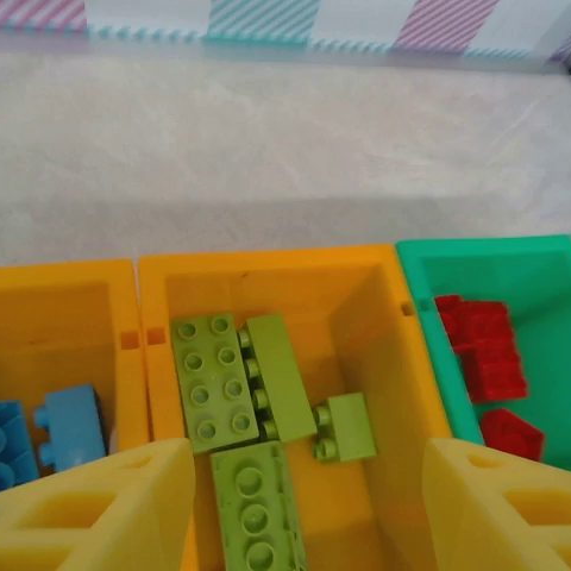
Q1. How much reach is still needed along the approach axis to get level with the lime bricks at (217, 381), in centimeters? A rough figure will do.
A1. roughly 11 centimeters

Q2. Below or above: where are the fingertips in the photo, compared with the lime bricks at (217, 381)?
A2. below

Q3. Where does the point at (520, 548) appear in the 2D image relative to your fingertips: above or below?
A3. below

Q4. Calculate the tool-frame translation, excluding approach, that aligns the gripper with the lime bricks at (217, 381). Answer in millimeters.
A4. left 42 millimeters, down 64 millimeters

